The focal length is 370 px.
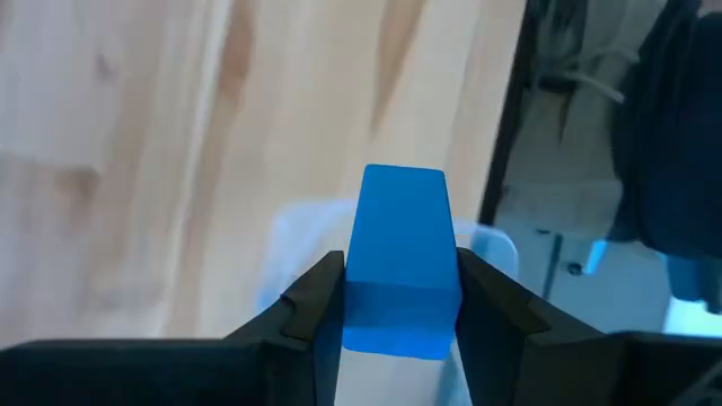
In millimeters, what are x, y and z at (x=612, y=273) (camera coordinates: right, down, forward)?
(1420, 383, 2068)

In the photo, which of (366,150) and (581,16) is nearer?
(366,150)

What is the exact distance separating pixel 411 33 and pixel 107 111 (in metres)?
0.204

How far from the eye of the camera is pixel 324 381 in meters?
0.074

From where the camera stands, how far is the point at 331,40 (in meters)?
0.242

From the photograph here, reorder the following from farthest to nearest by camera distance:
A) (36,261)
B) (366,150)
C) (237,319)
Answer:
(366,150)
(237,319)
(36,261)

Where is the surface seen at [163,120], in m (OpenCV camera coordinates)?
(-0.111, -0.048, 0.201)

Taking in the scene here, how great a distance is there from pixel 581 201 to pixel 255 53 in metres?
0.538

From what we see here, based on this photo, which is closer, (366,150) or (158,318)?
(158,318)

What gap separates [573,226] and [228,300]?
0.569 metres

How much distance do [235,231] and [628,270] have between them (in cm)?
253.6

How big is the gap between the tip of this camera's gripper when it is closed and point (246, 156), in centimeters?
15.2

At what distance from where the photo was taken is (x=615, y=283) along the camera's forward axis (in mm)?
2095

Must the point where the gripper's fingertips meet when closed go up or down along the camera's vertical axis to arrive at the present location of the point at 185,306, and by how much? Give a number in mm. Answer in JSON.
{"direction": "down", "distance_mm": 42}

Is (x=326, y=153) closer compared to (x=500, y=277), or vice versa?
(x=500, y=277)

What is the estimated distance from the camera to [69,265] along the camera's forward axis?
0.624 feet

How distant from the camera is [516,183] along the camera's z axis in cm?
55.6

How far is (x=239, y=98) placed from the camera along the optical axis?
0.219m

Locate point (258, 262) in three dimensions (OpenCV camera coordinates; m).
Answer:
(-0.069, 0.037, 0.242)

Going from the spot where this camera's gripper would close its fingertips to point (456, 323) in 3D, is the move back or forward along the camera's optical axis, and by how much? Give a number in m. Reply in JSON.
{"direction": "back", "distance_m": 0.018}

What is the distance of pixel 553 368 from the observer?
2.18 inches

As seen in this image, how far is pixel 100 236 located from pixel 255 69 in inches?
5.03

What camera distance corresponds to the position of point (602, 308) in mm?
2074

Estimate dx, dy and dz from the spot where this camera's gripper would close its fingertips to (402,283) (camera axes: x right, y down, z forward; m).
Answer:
(-0.001, 0.000, -0.020)

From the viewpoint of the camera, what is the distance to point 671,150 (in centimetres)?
49.3

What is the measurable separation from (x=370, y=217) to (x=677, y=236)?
2.049 ft

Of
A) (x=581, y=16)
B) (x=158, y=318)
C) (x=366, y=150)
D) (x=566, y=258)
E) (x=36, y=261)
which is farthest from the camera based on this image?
(x=566, y=258)
